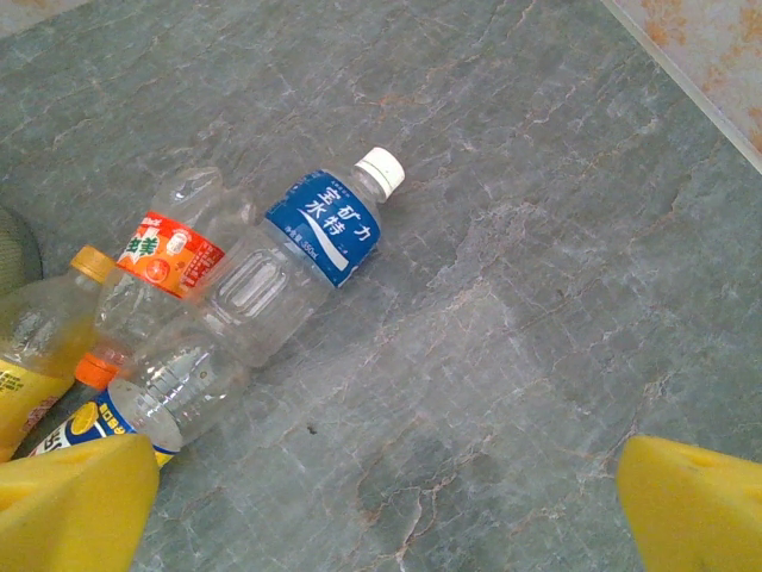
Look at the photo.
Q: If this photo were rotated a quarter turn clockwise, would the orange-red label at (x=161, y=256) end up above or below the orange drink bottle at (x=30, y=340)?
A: below
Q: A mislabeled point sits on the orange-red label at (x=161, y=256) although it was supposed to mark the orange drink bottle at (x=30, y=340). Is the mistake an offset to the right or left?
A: right
